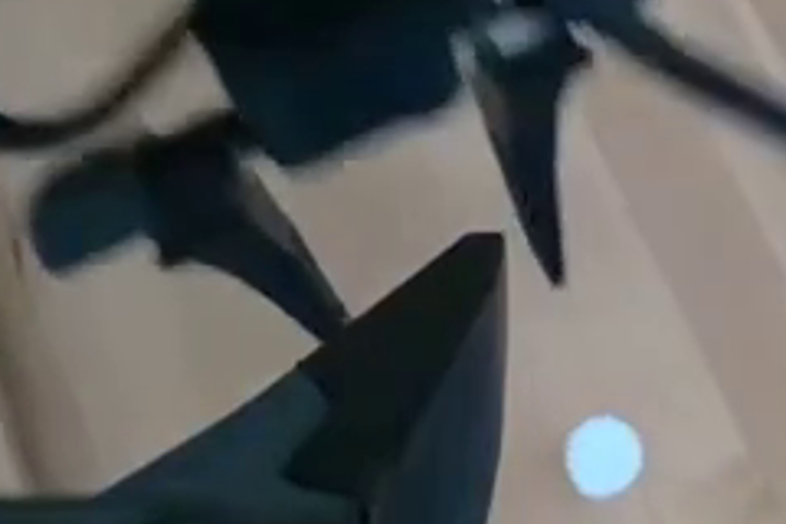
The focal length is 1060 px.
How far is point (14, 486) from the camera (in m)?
0.363
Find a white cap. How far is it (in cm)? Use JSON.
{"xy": [607, 460], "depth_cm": 41.8}
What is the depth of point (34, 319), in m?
0.423
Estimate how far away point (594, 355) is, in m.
0.433
